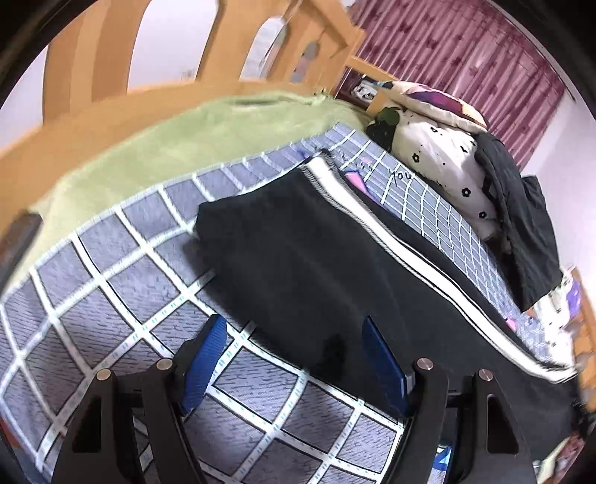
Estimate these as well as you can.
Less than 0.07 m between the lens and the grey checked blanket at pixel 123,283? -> No
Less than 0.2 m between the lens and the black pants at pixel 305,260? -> Yes
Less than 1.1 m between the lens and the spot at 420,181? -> Yes
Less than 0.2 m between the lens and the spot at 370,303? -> Yes
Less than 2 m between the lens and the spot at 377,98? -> Yes
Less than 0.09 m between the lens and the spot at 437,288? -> No
